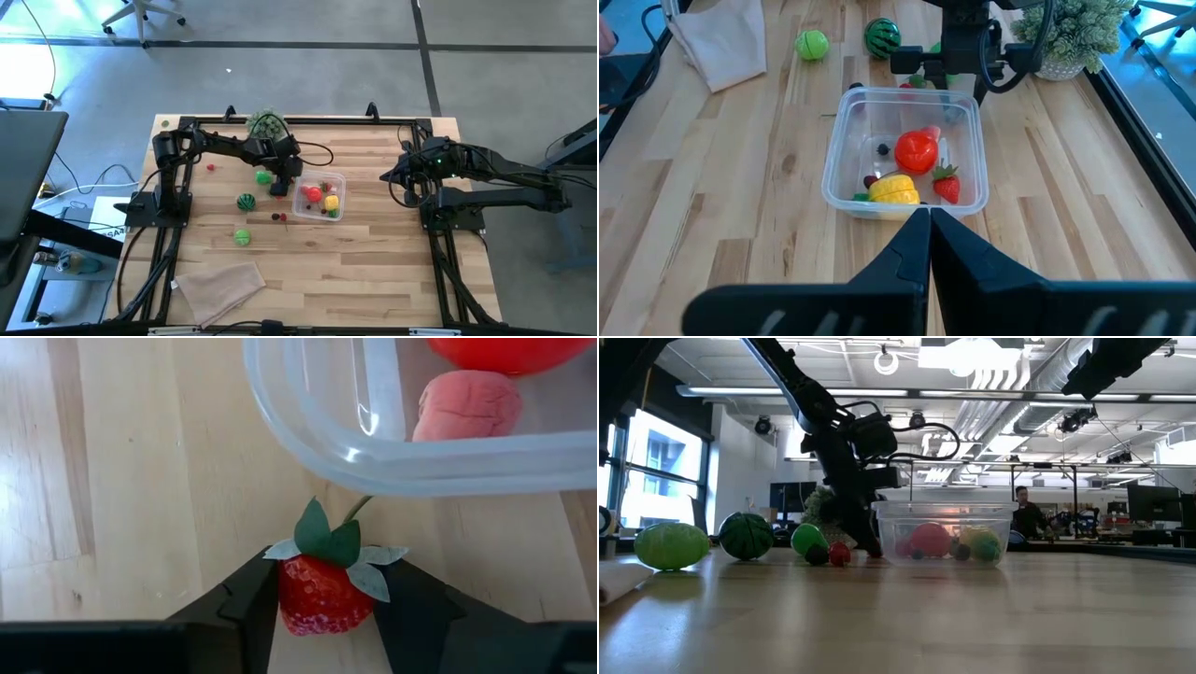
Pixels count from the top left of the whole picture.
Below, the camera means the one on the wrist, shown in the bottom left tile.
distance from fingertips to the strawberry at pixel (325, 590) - 0.026 metres
